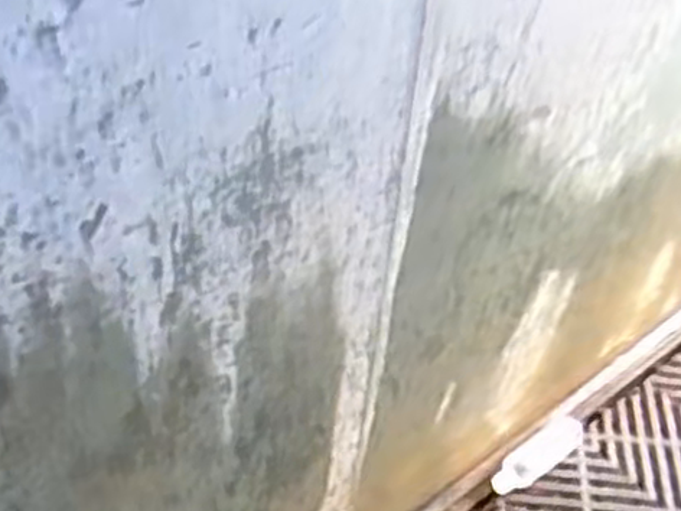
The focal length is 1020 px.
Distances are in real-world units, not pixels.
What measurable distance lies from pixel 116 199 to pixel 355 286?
1.129ft

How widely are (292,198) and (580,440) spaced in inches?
36.98

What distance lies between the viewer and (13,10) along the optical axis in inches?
23.12

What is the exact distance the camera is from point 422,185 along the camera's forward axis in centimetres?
99.9

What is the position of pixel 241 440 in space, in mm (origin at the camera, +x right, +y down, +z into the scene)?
(-101, 190, 1042)

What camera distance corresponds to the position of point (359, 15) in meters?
0.782

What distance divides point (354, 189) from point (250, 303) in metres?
0.138

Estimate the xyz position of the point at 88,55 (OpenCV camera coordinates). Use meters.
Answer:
(-0.156, -0.124, 0.640)

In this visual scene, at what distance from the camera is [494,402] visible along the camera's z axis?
146.8cm

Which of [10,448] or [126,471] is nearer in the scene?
[10,448]

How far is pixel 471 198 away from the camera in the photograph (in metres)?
1.076

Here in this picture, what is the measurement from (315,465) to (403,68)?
0.520m

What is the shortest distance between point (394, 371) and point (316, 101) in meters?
0.475

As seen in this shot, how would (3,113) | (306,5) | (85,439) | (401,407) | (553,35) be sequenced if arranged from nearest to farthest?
1. (3,113)
2. (306,5)
3. (85,439)
4. (553,35)
5. (401,407)

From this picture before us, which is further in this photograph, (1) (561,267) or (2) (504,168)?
(1) (561,267)

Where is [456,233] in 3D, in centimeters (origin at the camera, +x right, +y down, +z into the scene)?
(12.5, -2.4, 110.0)

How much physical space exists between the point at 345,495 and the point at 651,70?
64.0cm

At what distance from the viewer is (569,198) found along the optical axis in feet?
4.082

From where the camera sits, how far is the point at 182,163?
0.752m

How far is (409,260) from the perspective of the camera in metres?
1.078

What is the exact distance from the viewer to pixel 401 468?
1429mm

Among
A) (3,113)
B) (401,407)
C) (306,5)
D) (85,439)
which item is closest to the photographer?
(3,113)

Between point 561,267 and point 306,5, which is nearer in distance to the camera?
point 306,5
